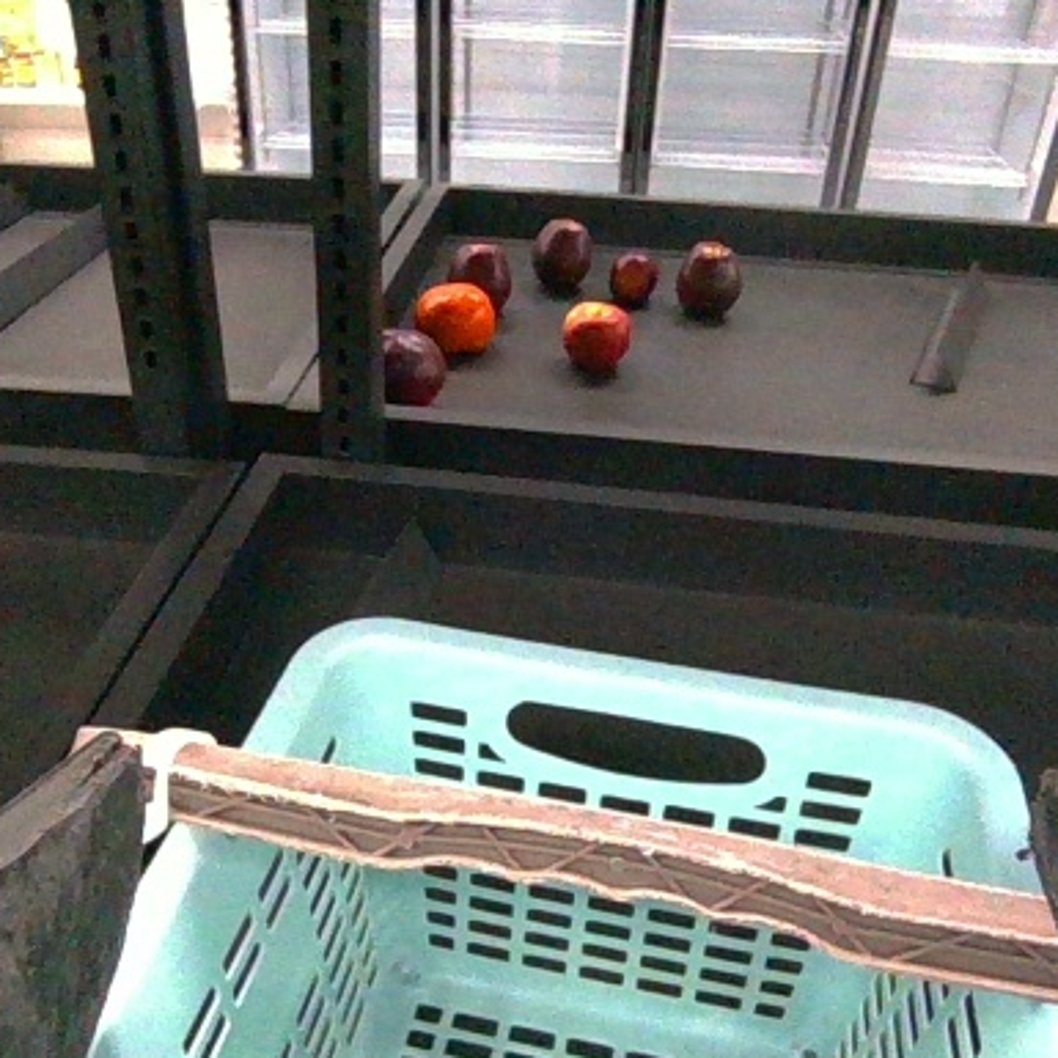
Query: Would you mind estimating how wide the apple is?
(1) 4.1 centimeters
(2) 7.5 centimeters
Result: 2
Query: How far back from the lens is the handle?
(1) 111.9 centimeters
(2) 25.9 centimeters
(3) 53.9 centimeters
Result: 2
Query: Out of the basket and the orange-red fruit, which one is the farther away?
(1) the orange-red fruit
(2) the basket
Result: 1
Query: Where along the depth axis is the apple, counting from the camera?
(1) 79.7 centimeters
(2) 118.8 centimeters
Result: 2
